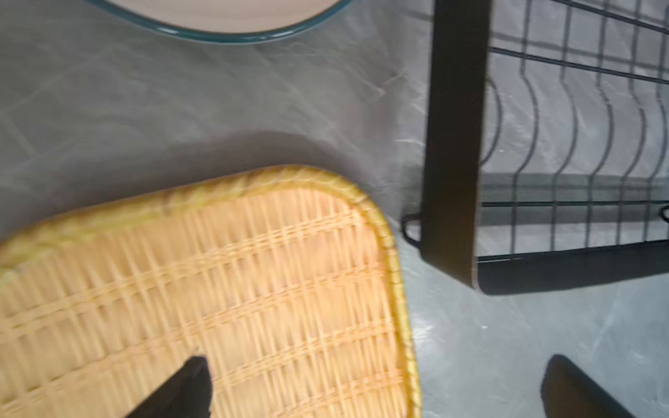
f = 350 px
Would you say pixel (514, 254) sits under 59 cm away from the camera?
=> yes
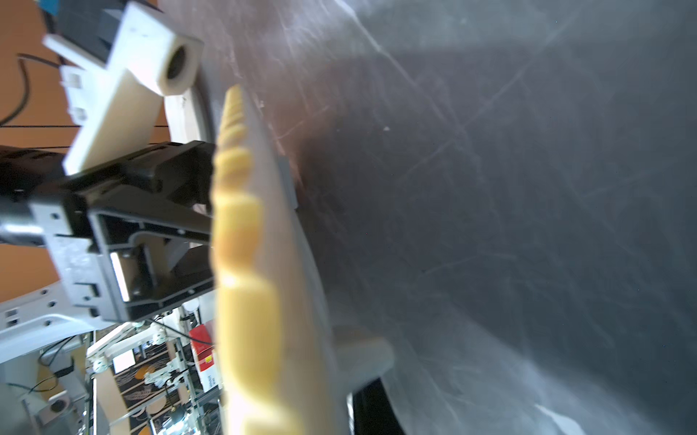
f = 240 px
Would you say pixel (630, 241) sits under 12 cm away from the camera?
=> yes
